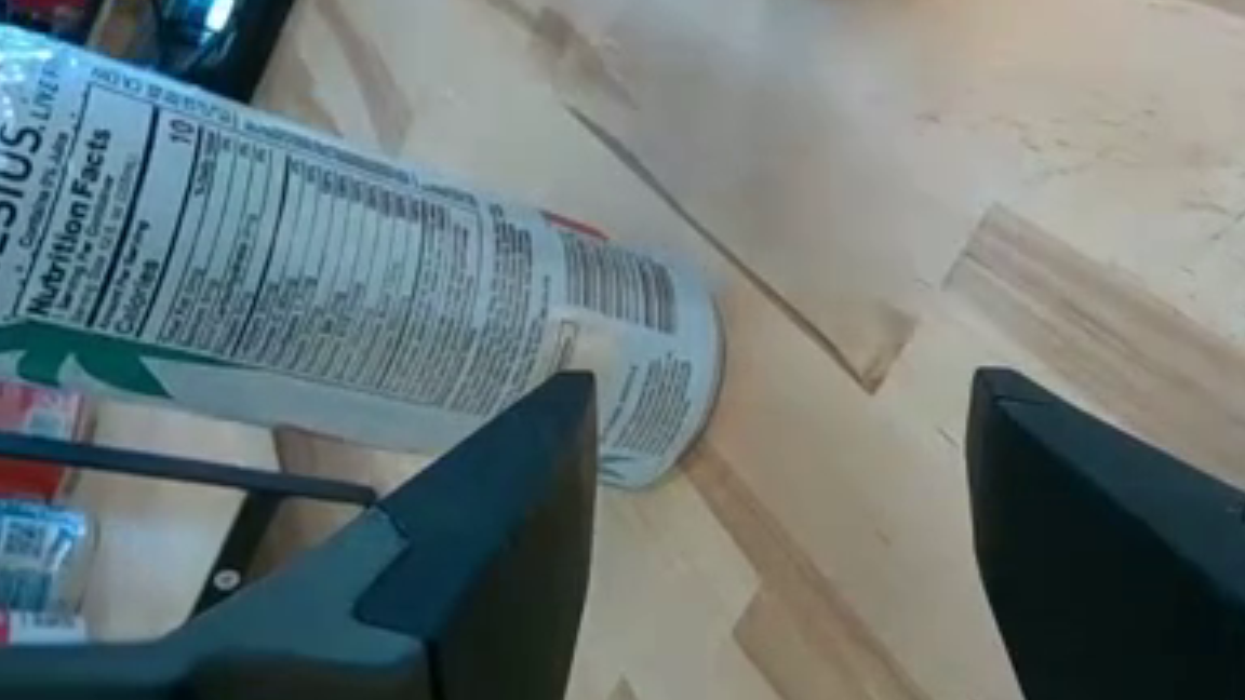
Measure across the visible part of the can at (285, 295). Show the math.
Real size ≈ 5.3 cm
Edges: (252, 421), (329, 136)
Size in the image = √((329 - 252)² + (421 - 136)²) = 295 px
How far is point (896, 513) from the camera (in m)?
0.20
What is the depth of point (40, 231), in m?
0.16
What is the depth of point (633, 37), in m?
0.32
